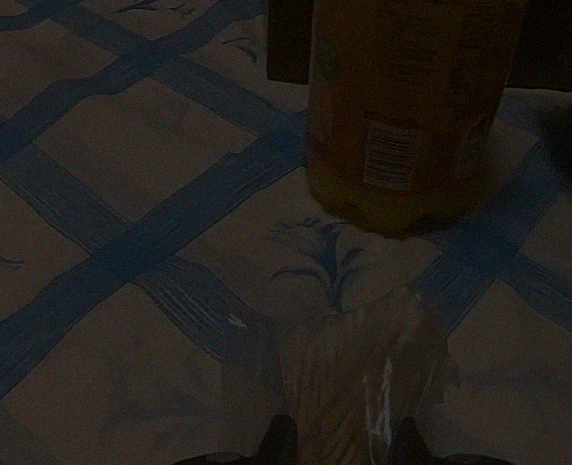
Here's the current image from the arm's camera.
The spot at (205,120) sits 13.0 in from the camera.
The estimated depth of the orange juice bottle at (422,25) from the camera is 8.1 in.
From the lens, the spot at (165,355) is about 9.2 in away.
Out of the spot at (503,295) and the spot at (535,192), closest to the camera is the spot at (503,295).
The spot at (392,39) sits 8.4 in from the camera.
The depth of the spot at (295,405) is 5.9 in.
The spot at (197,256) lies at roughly 10.5 in from the camera.
